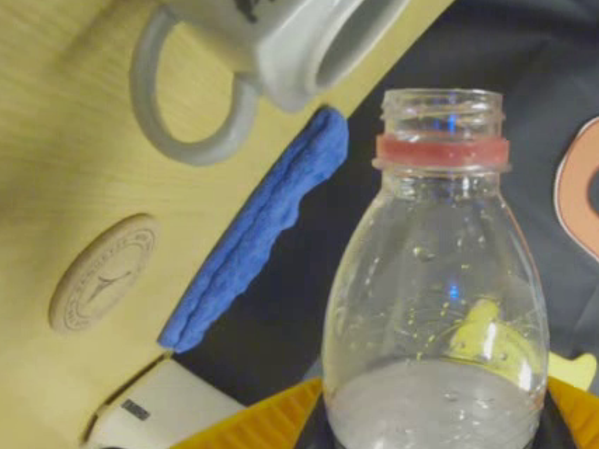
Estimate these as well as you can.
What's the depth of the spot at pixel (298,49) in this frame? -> Roughly 8.7 centimeters.
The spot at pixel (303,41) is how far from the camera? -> About 8.5 centimeters from the camera.
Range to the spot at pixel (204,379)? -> Estimated at 68.2 centimeters.
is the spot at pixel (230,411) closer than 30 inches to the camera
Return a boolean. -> True
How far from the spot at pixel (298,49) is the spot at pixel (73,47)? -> ~8.5 centimeters
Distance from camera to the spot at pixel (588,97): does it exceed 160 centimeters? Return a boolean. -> False
